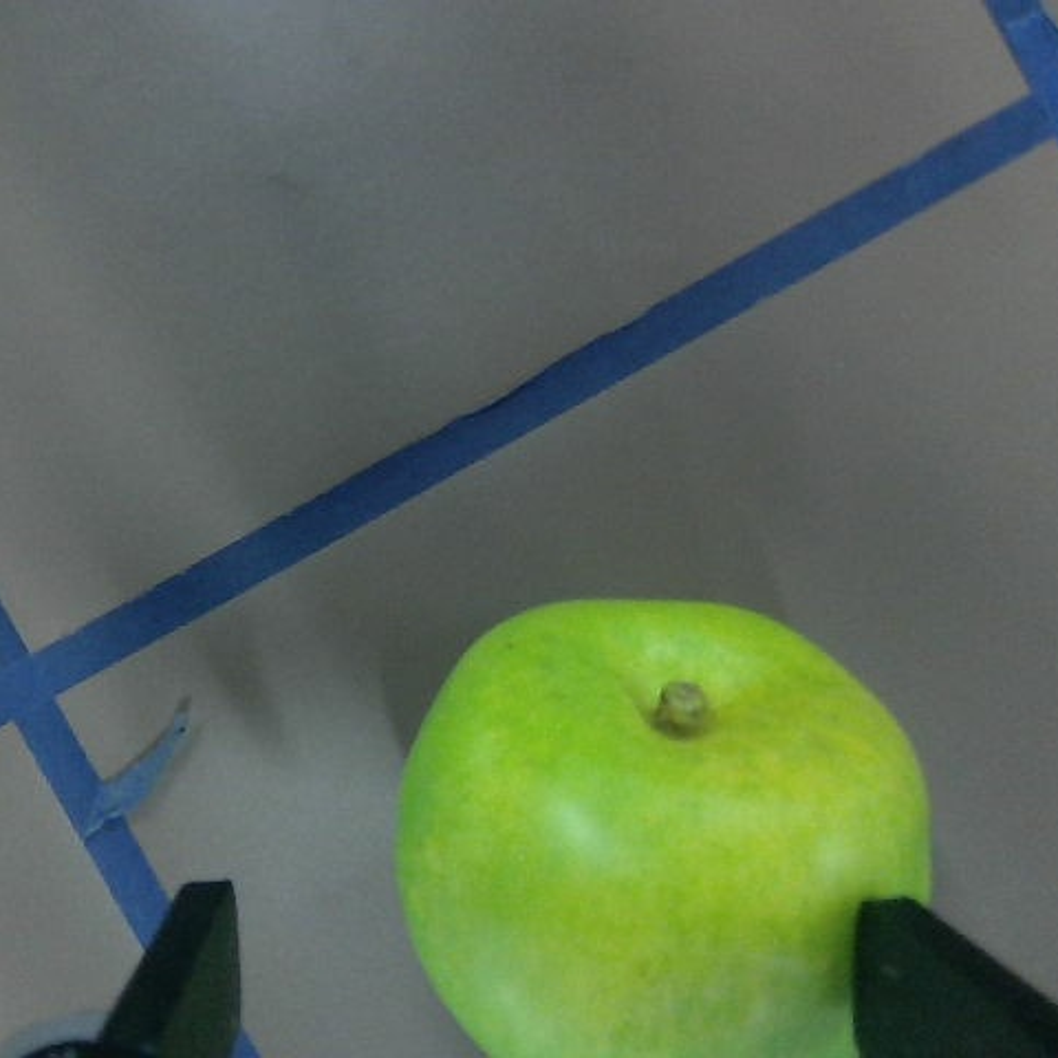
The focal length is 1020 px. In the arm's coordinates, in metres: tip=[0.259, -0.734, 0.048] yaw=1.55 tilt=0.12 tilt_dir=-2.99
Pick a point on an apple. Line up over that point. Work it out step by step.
Apple: pixel (668, 825)
Spot straight below the gripper: (541, 899)
Offset right in the picture ≈ 0.018 m
Offset up in the picture ≈ 0.015 m
Picture right, in the arm's axes = (cos(yaw), sin(yaw)) = (cos(1.55), sin(1.55)) = (0.021, 1.000)
Picture up, in the arm's axes = (-sin(yaw), cos(yaw)) = (-1.000, 0.021)
Move = offset right × picture right + offset up × picture up = 0.018 × (0.021, 1.000) + 0.015 × (-1.000, 0.021) = (-0.015, 0.018) m
New position = tip + move = (0.259, -0.734) + (-0.015, 0.018) = (0.244, -0.716) m
Length of the move = √((-0.015)² + 0.018²) = 0.023 m
Lined up already (within 0.02 m)? 0.023 ≥ 0.02, so no
